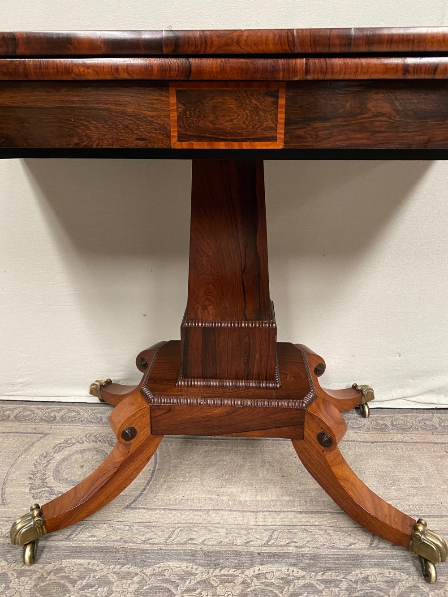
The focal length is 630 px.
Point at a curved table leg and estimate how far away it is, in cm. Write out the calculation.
Position in the image: (98, 480)
Opposite edges: (26, 562), (150, 418)
Apparent size = √((150 - 26)² + (562 - 418)²) = 190 px
Physical size ≈ 28.9 cm
Distance from the camera = focal length · physical size / apparent size = 630 · 28.9 / 190 = 95.8 cm
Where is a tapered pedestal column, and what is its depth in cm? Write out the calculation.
Position in the image: (227, 280)
Opposite edges: (227, 160), (227, 385)
Apparent size = 385 - 160 = 225 px
Physical size ≈ 33.9 cm
Distance from the camera = focal length · physical size / apparent size = 630 · 33.9 / 225 = 94.9 cm
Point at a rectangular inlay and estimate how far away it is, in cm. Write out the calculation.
Position in the image: (227, 114)
Opposite edges: (171, 114), (283, 114)
Apparent size = 283 - 171 = 112 px
Physical size ≈ 13.1 cm
Distance from the camera = focal length · physical size / apparent size = 630 · 13.1 / 112 = 73.7 cm
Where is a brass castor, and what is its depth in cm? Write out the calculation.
Position in the image: (28, 532)
Opposite edges: (23, 563), (34, 504)
Apparent size = √((34 - 23)² + (563 - 504)²) = 60 px
Physical size ≈ 8.8 cm
Distance from the camera = focal length · physical size / apparent size = 630 · 8.8 / 60 = 92.4 cm
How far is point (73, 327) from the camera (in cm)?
129.5
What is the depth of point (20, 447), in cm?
115.3
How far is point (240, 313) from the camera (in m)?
0.95
